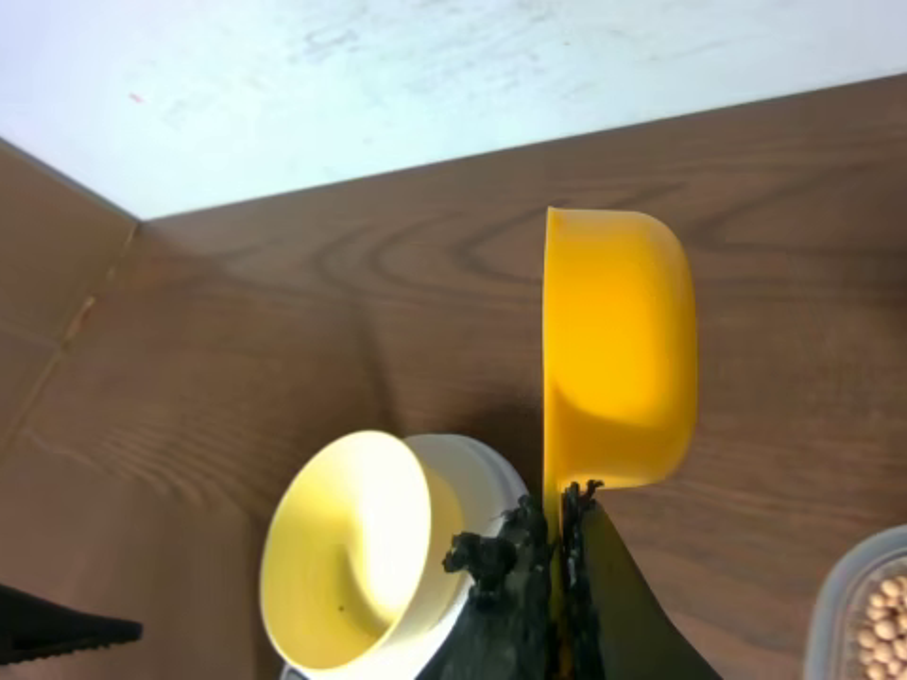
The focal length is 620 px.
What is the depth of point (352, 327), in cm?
53.6
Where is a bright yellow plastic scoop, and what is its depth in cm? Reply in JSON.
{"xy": [616, 274], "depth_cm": 10.3}
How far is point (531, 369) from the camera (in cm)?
41.1
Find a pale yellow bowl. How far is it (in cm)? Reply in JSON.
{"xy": [358, 588], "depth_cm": 35.3}
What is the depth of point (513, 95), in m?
0.472
